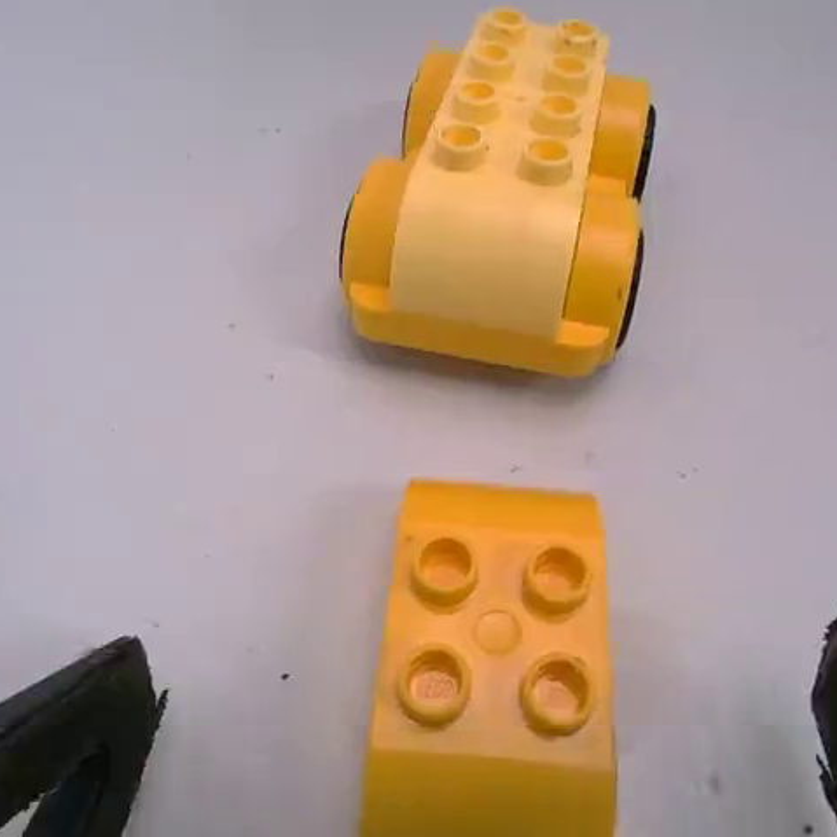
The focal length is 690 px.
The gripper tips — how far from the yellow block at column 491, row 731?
1.1 cm
